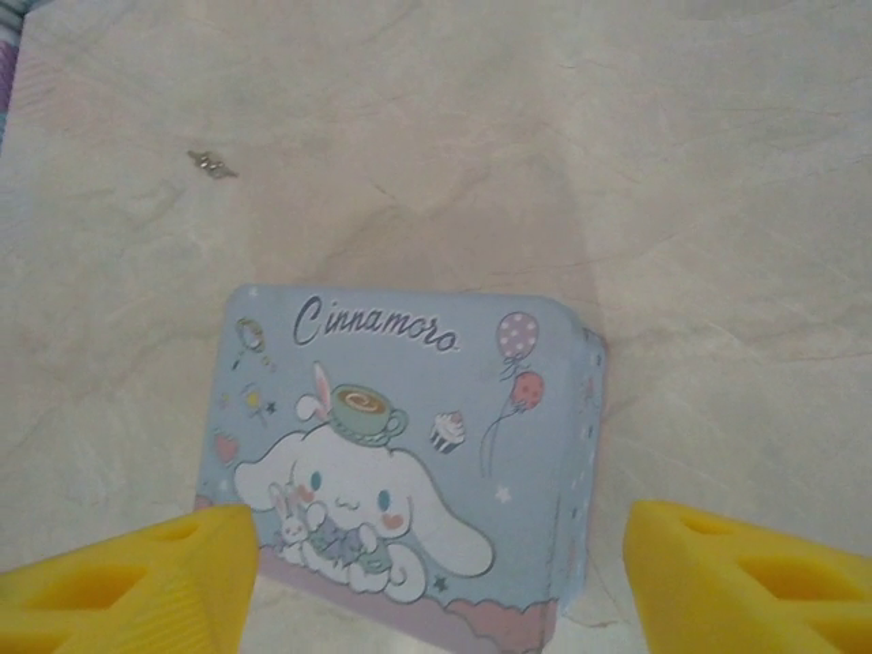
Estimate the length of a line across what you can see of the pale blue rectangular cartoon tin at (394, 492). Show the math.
True size ≈ 12.6 cm
Edge pixels: (381, 620), (416, 293)
Size in the image = sqrt((416 - 381)^2 + (620 - 293)^2) = 329 px
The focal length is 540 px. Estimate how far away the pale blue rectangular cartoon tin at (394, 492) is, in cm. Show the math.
Distance = focal length * true size / size in the image = 540 * 12.6 / 329 = 20.7 cm
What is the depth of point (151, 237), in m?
0.428
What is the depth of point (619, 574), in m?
0.233
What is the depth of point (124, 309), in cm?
43.2
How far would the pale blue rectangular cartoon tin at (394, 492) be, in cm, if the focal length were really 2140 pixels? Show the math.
Distance = focal length * true size / size in the image = 2140 * 12.6 / 329 = 82.0 cm
